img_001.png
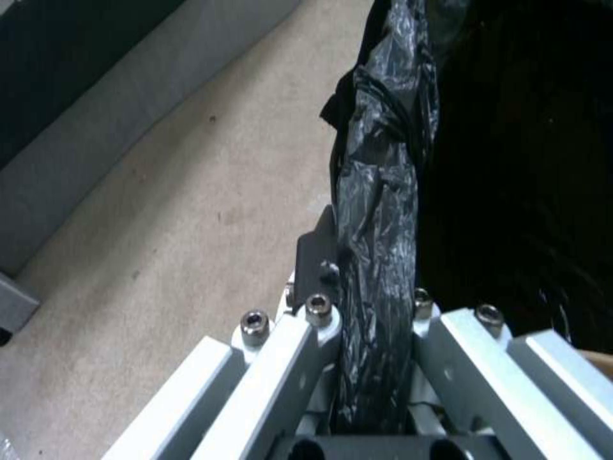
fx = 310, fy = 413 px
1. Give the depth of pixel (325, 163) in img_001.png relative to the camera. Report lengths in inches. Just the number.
24.0
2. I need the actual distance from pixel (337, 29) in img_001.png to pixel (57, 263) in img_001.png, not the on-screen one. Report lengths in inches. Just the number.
31.0
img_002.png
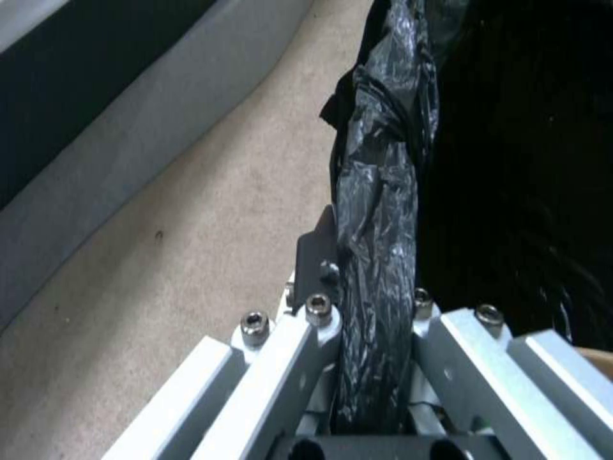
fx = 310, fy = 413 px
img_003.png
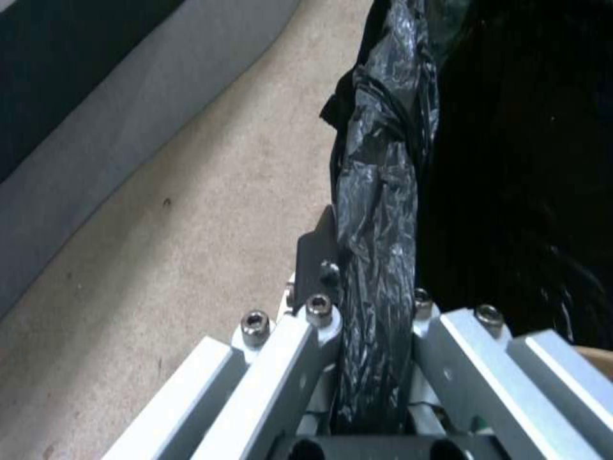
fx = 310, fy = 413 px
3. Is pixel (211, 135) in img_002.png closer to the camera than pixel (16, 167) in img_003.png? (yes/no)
no
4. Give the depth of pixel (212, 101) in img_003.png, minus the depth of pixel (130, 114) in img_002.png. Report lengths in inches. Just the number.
5.3
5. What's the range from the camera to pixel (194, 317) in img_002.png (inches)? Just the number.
19.6
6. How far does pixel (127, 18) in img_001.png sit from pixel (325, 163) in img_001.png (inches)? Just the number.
17.3
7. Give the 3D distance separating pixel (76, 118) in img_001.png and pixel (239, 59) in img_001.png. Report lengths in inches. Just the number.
16.9
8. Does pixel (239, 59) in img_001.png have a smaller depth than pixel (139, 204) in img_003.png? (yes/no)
no
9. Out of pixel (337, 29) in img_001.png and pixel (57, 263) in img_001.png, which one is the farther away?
pixel (337, 29) in img_001.png
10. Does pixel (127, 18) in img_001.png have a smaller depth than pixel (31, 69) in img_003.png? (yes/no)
no
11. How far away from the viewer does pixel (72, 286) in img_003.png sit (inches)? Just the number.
21.7
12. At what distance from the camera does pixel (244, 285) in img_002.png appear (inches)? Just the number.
20.1
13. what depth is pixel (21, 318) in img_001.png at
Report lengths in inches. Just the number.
20.9
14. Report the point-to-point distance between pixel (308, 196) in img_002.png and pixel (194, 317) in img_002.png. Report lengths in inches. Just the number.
10.0
